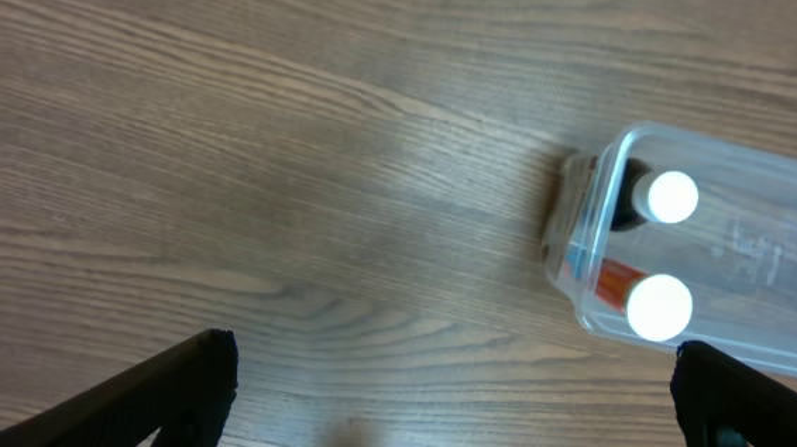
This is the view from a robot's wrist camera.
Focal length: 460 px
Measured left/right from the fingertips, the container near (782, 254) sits twenty-nine centimetres to the right.
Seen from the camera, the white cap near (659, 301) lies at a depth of twenty-three centimetres.
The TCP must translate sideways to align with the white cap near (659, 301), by eleven centimetres to the right.
